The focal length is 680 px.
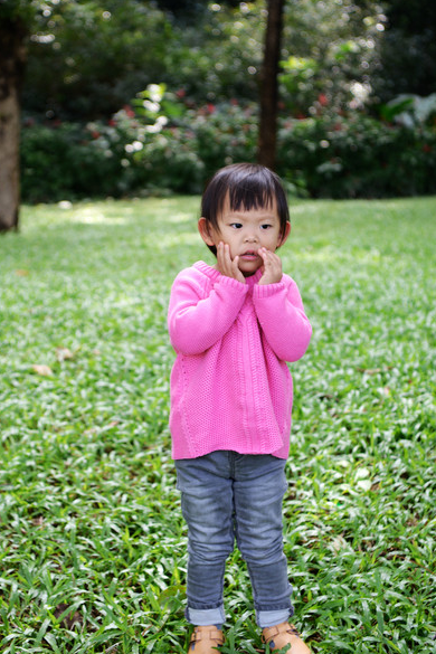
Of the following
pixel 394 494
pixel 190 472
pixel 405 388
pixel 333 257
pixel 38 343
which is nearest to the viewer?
pixel 190 472

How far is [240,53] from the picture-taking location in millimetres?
14726

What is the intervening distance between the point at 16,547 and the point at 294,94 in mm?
13246

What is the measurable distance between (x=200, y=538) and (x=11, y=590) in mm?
632

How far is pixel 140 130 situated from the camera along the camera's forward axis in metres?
12.6

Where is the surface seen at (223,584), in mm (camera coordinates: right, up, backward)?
(13, -677, -1829)

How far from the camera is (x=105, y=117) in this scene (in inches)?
596

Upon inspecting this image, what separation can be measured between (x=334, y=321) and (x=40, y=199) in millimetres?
9962

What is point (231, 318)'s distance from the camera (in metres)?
1.61

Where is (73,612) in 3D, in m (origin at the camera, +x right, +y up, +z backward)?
(-0.40, -0.78, -1.90)

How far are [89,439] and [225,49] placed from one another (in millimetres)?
13655

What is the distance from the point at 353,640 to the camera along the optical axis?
179 centimetres

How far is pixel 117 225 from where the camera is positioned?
9.02m

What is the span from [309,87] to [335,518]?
12989 mm

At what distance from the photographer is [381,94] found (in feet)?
51.8

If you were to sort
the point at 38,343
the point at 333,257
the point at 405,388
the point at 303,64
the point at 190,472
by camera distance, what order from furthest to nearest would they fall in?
the point at 303,64
the point at 333,257
the point at 38,343
the point at 405,388
the point at 190,472

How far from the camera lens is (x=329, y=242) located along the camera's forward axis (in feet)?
23.2

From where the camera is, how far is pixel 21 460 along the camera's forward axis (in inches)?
104

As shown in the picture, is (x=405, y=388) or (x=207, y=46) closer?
(x=405, y=388)

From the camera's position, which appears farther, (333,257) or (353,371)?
(333,257)

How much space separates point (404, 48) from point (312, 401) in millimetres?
15117

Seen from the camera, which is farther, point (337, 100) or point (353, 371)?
point (337, 100)

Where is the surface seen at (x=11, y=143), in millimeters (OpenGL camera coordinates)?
(-2365, 2101, -7667)
